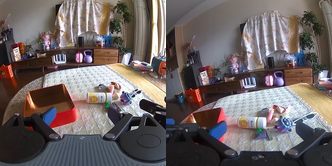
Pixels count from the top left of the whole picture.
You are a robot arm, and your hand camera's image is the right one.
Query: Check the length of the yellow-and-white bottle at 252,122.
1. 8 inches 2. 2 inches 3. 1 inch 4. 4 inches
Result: 4
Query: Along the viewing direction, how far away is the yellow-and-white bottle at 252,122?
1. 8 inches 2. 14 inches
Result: 2
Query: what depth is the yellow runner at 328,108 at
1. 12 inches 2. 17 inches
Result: 2
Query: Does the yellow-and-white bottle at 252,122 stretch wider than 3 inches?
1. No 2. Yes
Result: 1
